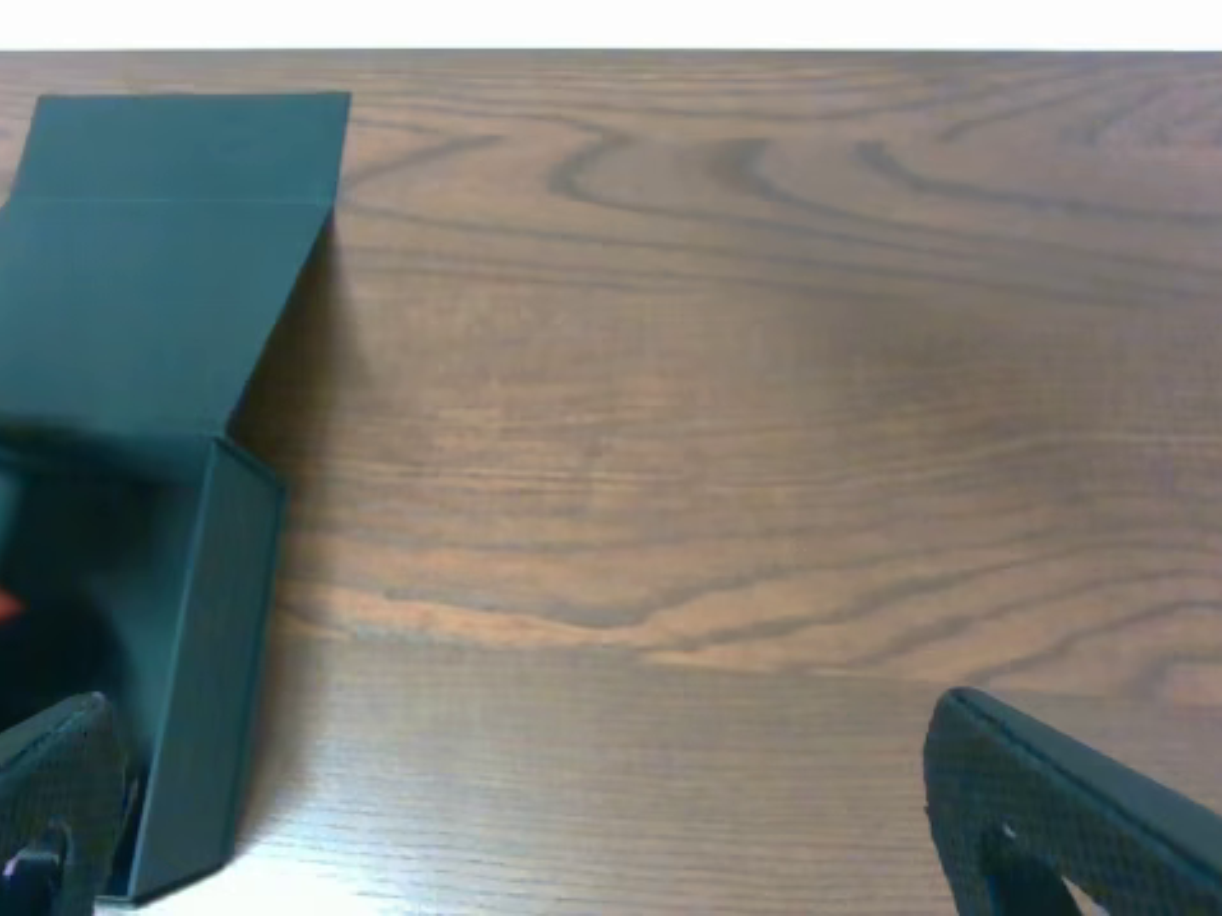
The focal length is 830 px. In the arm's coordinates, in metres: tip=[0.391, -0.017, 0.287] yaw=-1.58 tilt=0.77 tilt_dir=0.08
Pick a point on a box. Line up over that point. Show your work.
Box: at (29, 406)
Going straight down, the gripper lands at: (573, 747)
Gap right in the picture ≈ -0.233 m
Gap up in the picture ≈ 0.139 m
Picture right, in the arm's axes = (cos(yaw), sin(yaw)) = (cos(-1.58), sin(-1.58)) = (-0.009, -1.000)
Picture up, in the arm's axes = (-sin(yaw), cos(yaw)) = (1.000, -0.009)
Move = gap right * picture right + gap up * picture up = -0.233 * (-0.009, -1.000) + 0.139 * (1.000, -0.009) = (0.141, 0.232) m
Target = tip + move = (0.391, -0.017) + (0.141, 0.232) = (0.532, 0.215) m
Length of the move = sqrt(0.141^2 + 0.232^2) = 0.271 m
Lined up before moving (within 0.02 m)? 0.271 >= 0.02, so no
